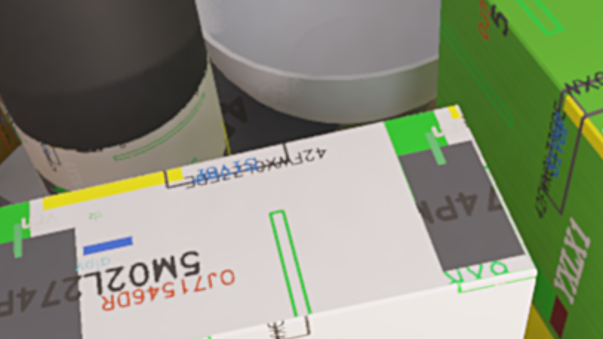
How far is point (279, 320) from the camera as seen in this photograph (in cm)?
22.6

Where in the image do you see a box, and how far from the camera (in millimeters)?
(217, 336), 225 millimeters

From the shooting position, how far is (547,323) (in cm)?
36.6

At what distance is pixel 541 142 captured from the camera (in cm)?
31.5

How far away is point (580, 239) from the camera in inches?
12.28

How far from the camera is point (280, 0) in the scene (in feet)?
1.948

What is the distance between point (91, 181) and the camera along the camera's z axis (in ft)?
1.175

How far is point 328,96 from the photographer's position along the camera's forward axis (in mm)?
467

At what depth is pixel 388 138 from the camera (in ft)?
0.853
